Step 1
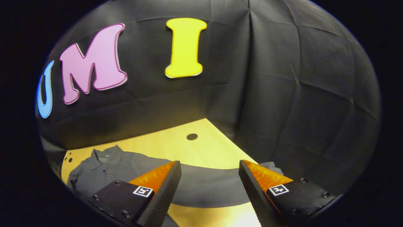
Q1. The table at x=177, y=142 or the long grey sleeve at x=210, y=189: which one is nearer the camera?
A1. the long grey sleeve

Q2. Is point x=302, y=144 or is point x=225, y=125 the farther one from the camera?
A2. point x=225, y=125

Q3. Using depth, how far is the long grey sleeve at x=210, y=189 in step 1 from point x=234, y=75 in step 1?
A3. 573 mm

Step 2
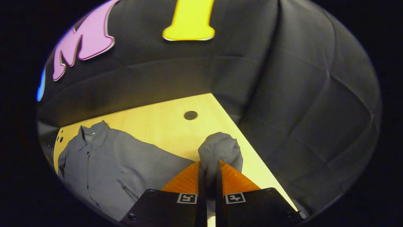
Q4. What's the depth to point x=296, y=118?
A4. 369 mm

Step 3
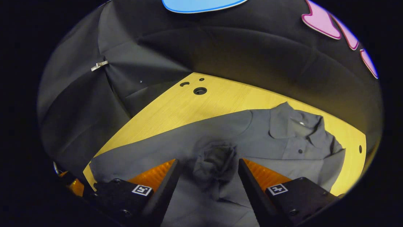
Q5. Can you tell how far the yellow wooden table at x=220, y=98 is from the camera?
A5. 404 mm

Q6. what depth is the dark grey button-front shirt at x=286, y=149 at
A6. 224 mm

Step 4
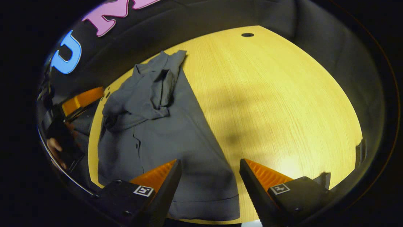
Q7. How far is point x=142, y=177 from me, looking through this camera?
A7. 92 mm

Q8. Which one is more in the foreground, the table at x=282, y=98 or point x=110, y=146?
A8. the table at x=282, y=98

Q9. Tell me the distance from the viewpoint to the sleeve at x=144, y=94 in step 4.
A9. 282 mm

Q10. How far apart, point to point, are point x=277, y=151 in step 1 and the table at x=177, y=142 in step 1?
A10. 524 mm

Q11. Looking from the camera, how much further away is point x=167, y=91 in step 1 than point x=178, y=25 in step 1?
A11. 162 mm

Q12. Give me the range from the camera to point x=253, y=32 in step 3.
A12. 213 mm

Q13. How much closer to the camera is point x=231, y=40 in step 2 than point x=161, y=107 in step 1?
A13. 229 mm

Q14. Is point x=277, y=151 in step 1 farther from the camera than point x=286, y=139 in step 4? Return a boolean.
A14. true

